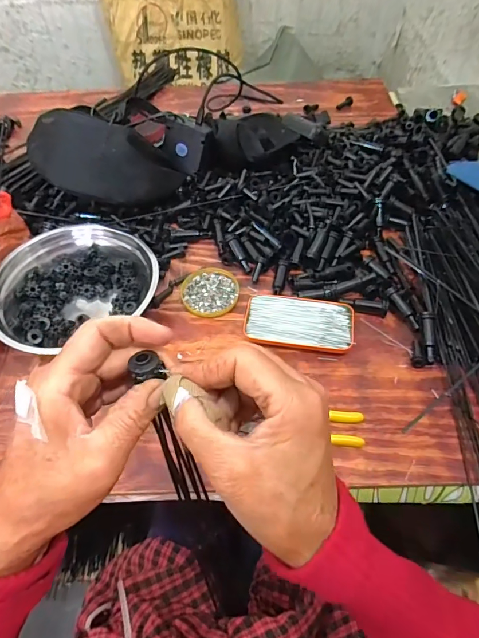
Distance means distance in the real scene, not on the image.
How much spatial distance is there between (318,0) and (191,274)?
1531 millimetres

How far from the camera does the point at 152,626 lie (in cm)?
47.0

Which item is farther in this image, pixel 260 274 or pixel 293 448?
pixel 260 274

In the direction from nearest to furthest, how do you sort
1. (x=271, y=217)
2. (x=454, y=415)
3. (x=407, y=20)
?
(x=454, y=415) < (x=271, y=217) < (x=407, y=20)

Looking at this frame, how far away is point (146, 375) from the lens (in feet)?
0.780

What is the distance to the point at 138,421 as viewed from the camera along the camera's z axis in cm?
23.0

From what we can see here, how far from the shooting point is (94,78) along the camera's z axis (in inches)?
68.60

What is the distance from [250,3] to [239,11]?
0.048 meters

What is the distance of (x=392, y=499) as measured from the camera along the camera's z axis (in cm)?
45.7

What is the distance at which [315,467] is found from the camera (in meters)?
0.201

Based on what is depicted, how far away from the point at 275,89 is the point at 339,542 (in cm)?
101.4

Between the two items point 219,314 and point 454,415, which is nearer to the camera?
point 454,415

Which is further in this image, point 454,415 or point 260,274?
point 260,274

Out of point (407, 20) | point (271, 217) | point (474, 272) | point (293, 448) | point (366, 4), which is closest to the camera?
point (293, 448)

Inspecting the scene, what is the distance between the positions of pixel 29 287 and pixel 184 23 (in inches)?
51.15

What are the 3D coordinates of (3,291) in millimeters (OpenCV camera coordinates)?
(-328, -38, 555)

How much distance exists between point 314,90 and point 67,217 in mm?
644

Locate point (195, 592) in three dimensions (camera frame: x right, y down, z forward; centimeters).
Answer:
(-5.8, 36.0, 52.7)

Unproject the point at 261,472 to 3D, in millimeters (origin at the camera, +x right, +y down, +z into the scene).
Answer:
(11, 77, 200)

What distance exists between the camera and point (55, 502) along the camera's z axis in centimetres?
20.6

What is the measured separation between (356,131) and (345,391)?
57.0cm

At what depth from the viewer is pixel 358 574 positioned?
20.8 cm

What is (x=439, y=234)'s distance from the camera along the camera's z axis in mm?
606
